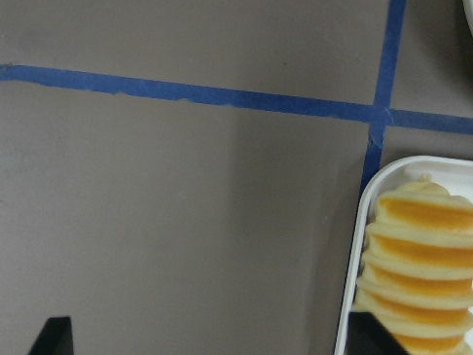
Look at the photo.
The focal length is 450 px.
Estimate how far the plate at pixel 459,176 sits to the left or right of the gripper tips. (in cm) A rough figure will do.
Right 16 centimetres
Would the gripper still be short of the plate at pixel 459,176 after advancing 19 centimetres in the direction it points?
No
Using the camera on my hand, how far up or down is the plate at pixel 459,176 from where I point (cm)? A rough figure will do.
Up 4 centimetres
